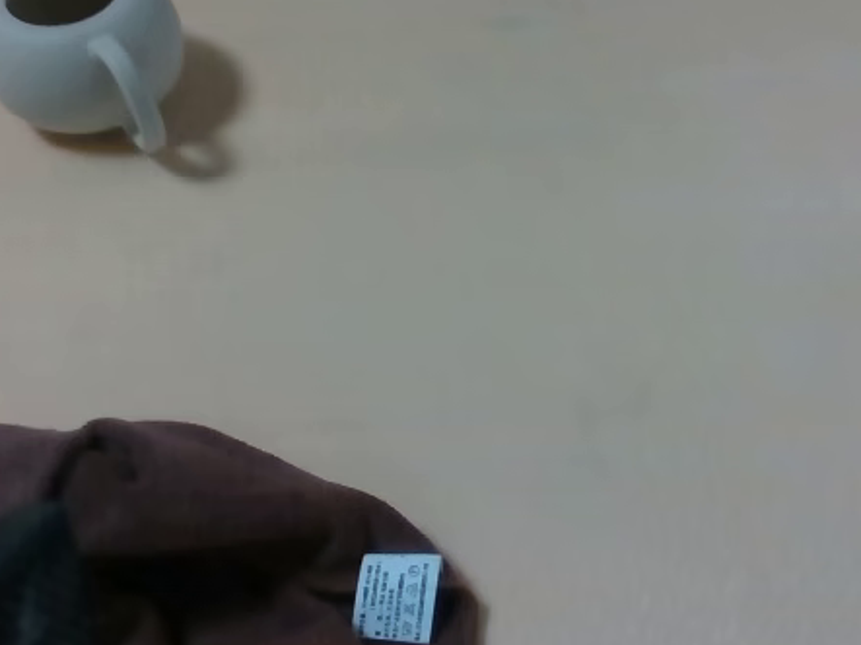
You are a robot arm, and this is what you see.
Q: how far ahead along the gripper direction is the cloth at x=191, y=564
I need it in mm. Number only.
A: 210
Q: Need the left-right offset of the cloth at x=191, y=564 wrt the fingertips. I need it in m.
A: left by 0.091
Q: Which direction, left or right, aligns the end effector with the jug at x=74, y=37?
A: left
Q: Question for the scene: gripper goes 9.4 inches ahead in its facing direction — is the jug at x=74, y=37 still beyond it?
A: yes
